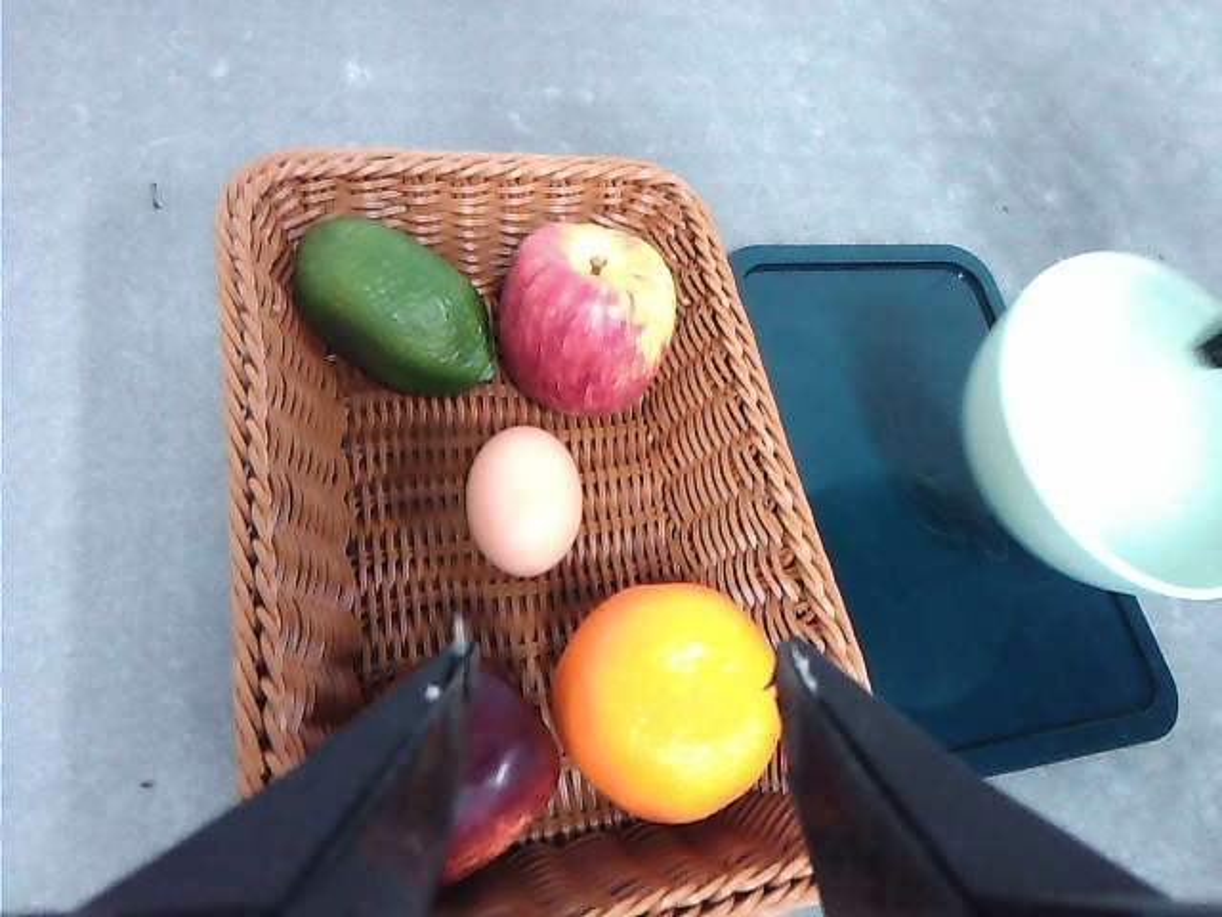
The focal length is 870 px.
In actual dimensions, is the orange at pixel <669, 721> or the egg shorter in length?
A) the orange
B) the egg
B
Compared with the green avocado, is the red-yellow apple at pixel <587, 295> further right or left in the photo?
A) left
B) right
B
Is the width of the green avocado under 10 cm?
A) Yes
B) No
A
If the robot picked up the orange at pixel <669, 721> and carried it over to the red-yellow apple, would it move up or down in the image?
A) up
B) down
A
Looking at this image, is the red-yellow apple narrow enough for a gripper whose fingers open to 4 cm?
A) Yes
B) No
B
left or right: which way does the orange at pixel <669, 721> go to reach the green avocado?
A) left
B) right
A
